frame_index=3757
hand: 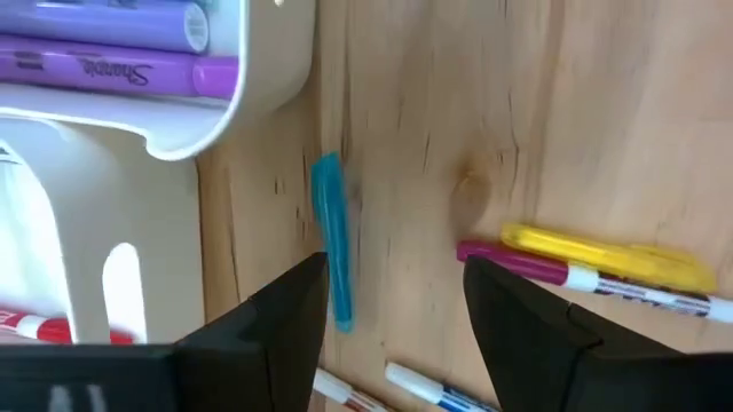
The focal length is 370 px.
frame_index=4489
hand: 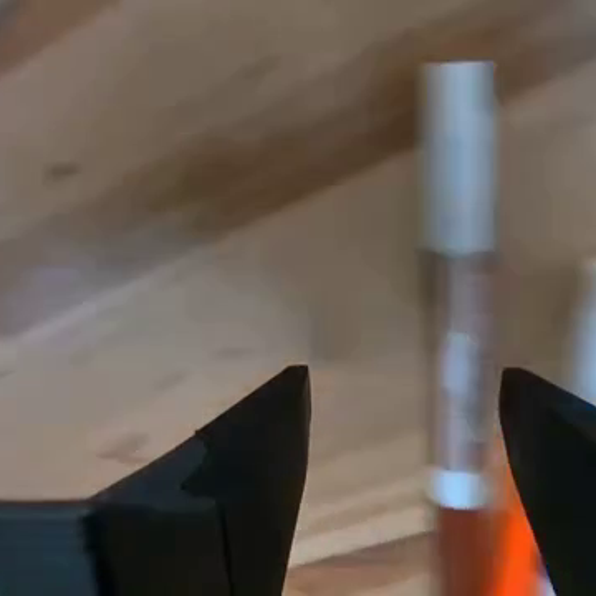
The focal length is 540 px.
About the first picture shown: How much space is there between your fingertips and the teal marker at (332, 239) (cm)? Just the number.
6.3
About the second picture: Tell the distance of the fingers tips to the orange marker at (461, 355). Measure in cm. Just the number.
1.4
